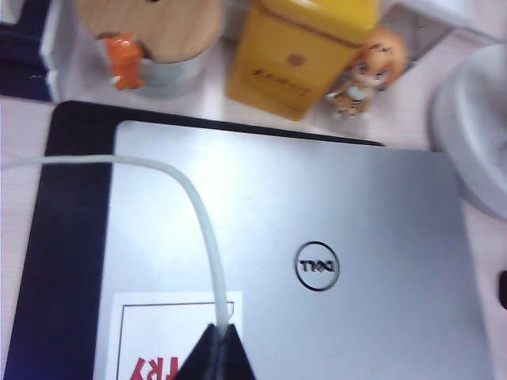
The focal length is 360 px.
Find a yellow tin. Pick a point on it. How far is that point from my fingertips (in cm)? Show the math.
Where the fingertips would meet: at (224, 329), depth ≈ 9.6 cm
Yellow tin: at (298, 43), depth ≈ 26.3 cm
Ahead = object depth - fingertip depth = 26.3 - 9.6 = 16.7 cm
Right of the fingertips ≈ 3.8 cm
Down from the fingertips ≈ -14.3 cm
Straight-line distance = √(ahead² + right² + down²) = √(16.7² + 3.8² + (-14.3)²) = 22.3 cm
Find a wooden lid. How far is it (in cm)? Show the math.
Location: (175, 29)
Edge pixels: (91, 31), (219, 31)
Apparent size = 219 - 91 = 128 px
True size ≈ 8.8 cm
Depth = focal length · true size / apparent size = 360 · 8.8 / 128 = 24.8 cm
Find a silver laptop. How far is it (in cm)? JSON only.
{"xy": [342, 237], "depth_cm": 31.0}
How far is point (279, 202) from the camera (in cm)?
30.2
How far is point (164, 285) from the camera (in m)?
0.257
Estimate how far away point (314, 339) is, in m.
0.277
